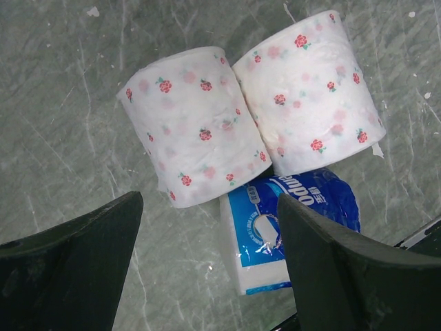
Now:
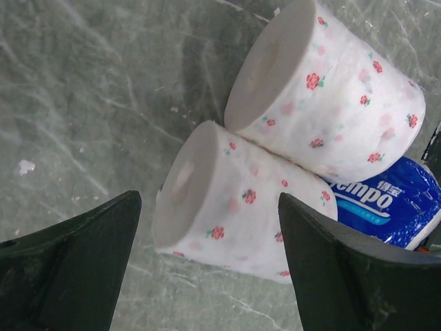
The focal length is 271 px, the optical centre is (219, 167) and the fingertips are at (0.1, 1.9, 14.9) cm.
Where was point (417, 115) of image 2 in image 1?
[368, 137]
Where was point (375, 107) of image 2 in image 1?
[336, 99]
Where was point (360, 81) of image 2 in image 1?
[335, 70]
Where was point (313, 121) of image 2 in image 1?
[286, 76]
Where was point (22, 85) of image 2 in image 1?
out of view
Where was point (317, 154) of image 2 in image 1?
[276, 113]
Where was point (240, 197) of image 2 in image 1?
[199, 78]
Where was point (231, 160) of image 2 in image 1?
[213, 60]
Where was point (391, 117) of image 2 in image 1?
[345, 117]
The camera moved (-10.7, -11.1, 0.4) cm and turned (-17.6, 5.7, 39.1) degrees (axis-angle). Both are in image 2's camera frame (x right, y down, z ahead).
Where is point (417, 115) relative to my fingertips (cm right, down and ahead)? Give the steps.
Same point in image 1: (368, 137)
Lens distortion: small
With the camera's turn undone = (368, 137) rotated by (17.6, -5.7, -39.1) degrees = (269, -34)
Shift in y = -34 - 115 = -149 px
Pixels from centre = -34 - 167 = -201 px
Depth = (focal length * move down - pixels from centre * move ahead) / shift = (271 * (-11.1) - (-201) * 0.4) / (-149) = (-3008.1 - (-80.4)) / (-149) = -2927.7 / (-149) = 19.6 cm
Right of the camera: about 14.5 cm
Down from the camera: about -3.8 cm
Offset = (right, down, depth) - fingertips = (14.5, -3.8, 19.6) - (0.1, 1.9, 14.9) = (14.4, -5.7, 4.7) cm
Would the fingertips close on that exact spot? no
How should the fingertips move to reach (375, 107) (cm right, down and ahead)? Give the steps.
Same point in image 1: (336, 99)
Lens distortion: small
With the camera's turn undone = (336, 99) rotated by (17.6, -5.7, -39.1) degrees = (216, -53)
Shift in y = -53 - 107 = -160 px
Pixels from centre = -53 - 167 = -220 px
Depth = (focal length * move down - pixels from centre * move ahead) / shift = (271 * (-11.1) - (-220) * 0.4) / (-160) = (-3008.1 - (-88)) / (-160) = -2920.1 / (-160) = 18.3 cm
Right of the camera = (x - centre x) * depth / focal length = (375 - 219) * 18.3 / 271 = 10.5 cm
Down from the camera = (y - centre y) * depth / focal length = (107 - 167) * 18.3 / 271 = -4.1 cm
Offset = (right, down, depth) - fingertips = (10.5, -4.1, 18.3) - (0.1, 1.9, 14.9) = (10.4, -6.0, 3.4) cm
Would the fingertips close on that exact spot? no
